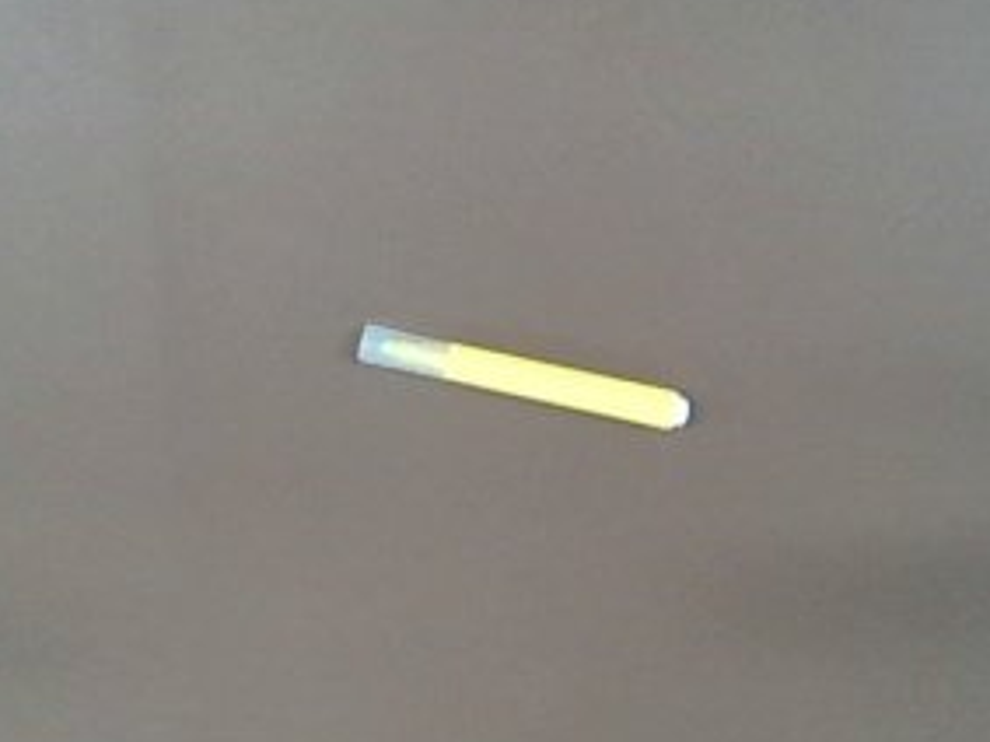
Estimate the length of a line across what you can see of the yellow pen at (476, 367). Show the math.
Real size ≈ 13.5 cm
Endpoints: (358, 341), (689, 415)
Apparent size = √((689 − 358)² + (415 − 341)²) = 339 px
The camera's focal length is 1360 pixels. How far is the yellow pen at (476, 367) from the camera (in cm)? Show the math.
Distance from the camera = focal length × real size / apparent size = 1360 × 13.5 / 339 = 54.2 cm
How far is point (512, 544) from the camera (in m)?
0.559
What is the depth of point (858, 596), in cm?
55.0
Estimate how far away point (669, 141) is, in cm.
52.4
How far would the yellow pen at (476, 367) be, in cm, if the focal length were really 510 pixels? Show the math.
Distance from the camera = focal length × real size / apparent size = 510 × 13.5 / 339 = 20.3 cm
